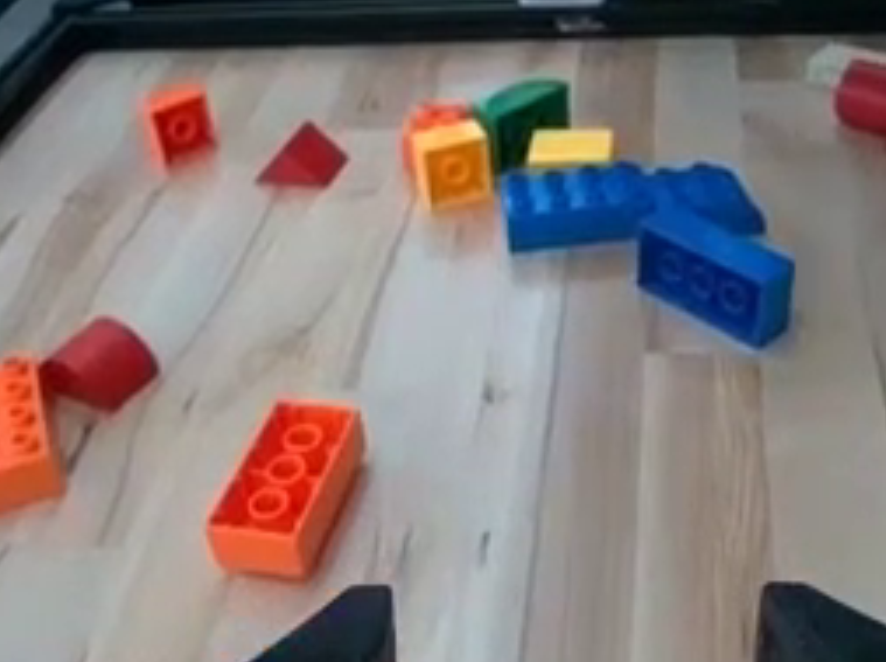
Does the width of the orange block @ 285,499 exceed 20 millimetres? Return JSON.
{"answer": true}
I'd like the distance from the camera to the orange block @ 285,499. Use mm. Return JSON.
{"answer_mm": 370}
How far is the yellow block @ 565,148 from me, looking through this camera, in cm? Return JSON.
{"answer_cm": 52.9}
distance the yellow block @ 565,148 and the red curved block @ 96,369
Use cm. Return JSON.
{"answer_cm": 23.6}
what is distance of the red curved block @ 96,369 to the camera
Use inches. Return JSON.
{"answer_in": 17.4}
